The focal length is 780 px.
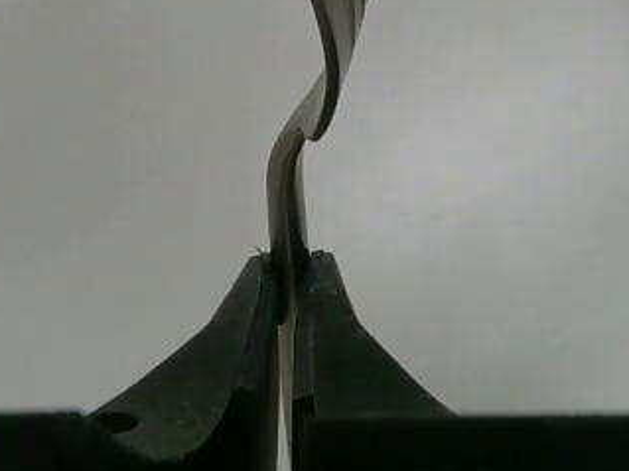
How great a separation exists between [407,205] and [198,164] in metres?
0.120

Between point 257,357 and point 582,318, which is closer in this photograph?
point 257,357

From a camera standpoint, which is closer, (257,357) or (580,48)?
(257,357)

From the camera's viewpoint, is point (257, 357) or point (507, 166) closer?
point (257, 357)

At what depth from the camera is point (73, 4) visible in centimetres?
45.4

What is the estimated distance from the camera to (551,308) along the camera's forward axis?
41.8cm

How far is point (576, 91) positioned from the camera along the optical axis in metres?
0.424

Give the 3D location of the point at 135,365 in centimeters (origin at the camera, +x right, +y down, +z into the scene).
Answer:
(-9.9, 7.1, 43.8)

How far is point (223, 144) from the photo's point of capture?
17.35 inches

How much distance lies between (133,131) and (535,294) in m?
0.242

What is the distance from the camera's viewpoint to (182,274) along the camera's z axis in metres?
0.438

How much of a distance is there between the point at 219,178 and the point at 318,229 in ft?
0.206

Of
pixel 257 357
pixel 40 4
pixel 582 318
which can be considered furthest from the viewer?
pixel 40 4

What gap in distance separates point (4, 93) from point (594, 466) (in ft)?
1.553

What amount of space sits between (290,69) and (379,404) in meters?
0.378

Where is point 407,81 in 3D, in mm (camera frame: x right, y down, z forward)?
(52, -87, 433)

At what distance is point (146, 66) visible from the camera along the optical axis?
448 mm

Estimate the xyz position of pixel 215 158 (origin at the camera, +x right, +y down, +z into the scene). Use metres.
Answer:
(-0.056, -0.044, 0.441)

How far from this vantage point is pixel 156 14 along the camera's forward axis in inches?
17.69

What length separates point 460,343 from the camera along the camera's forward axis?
1.383 ft

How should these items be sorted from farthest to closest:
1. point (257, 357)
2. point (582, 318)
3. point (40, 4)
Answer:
1. point (40, 4)
2. point (582, 318)
3. point (257, 357)

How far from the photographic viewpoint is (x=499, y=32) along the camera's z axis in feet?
1.412

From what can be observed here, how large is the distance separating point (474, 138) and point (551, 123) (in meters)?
0.043
